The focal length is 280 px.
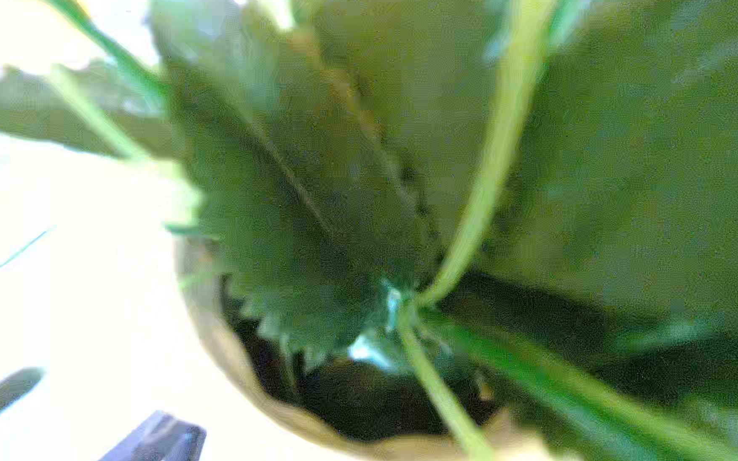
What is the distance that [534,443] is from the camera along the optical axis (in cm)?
7.3

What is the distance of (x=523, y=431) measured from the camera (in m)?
0.075

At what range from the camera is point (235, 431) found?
81 mm

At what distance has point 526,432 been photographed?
7.5 cm

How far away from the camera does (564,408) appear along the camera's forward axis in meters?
0.063

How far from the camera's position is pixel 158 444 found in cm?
6.8

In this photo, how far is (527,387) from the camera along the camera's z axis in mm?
68

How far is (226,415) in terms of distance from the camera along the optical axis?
7.9 centimetres

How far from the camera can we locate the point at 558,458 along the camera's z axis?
0.230 feet

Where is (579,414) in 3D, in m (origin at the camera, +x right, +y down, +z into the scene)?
(0.042, 0.035, 0.061)
